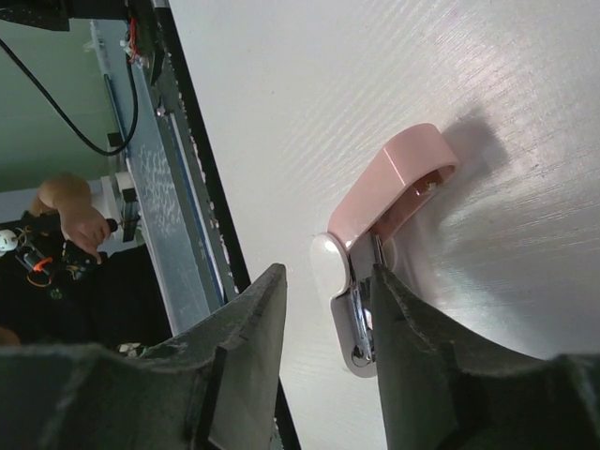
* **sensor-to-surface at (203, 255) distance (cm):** 43.8
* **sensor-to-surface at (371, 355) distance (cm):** 16.0
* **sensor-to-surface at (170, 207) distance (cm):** 54.5
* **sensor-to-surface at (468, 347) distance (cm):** 7.3
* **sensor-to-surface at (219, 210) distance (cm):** 37.5
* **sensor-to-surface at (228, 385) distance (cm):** 6.4
